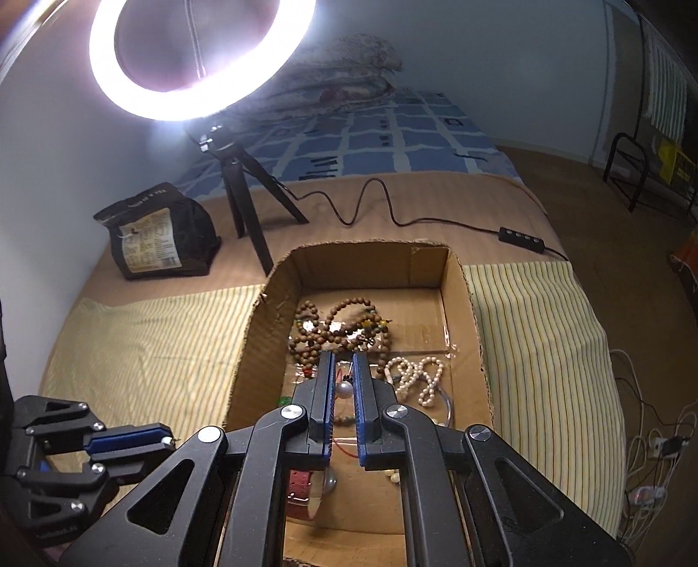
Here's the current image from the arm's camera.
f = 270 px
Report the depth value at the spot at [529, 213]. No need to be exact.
35 cm
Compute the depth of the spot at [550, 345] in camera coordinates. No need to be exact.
21 cm
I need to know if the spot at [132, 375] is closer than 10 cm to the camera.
No
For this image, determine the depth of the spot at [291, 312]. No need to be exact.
27 cm
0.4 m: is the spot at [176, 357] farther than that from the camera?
No
